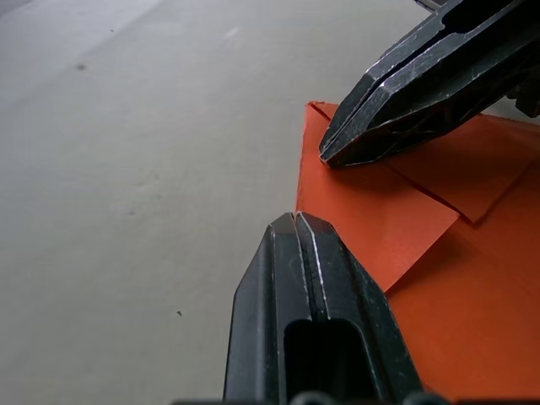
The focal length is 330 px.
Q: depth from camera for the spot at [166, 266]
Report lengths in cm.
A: 9.8
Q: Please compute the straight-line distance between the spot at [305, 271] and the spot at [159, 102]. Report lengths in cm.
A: 10.1
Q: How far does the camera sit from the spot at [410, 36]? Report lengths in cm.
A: 10.1
